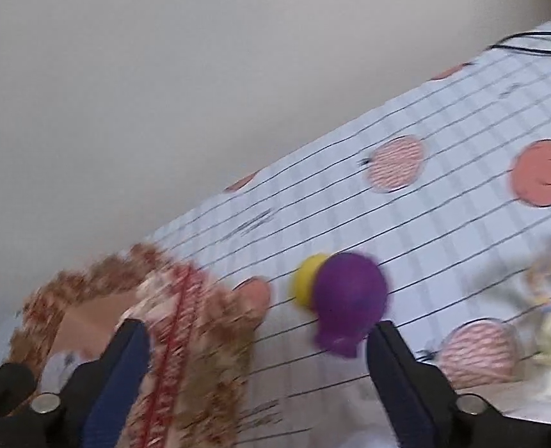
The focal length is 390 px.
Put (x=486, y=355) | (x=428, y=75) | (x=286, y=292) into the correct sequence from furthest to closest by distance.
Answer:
(x=428, y=75)
(x=286, y=292)
(x=486, y=355)

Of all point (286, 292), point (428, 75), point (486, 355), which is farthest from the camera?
point (428, 75)

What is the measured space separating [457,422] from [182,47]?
0.457 meters

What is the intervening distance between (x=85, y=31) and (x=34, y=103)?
130mm

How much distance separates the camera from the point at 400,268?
279 mm

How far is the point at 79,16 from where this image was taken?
377 millimetres

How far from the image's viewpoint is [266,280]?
0.343 m

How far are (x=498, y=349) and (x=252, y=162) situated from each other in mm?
405

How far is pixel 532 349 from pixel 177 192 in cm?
49.3

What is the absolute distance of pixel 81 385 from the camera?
0.252 feet

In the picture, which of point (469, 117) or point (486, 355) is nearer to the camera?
point (486, 355)

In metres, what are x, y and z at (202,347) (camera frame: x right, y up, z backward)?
(-0.051, -0.087, -0.266)

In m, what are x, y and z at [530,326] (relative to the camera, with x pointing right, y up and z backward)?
(0.156, -0.062, -0.198)

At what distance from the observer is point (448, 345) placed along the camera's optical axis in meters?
0.224

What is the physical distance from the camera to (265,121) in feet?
1.636

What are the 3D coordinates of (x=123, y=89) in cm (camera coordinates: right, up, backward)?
(-18.9, 16.9, -45.0)

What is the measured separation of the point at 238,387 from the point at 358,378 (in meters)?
0.095

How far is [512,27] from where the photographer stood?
408mm

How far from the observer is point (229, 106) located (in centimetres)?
48.2

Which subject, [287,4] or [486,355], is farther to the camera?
[287,4]

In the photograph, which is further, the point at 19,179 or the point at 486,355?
the point at 19,179

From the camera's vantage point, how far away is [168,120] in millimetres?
487
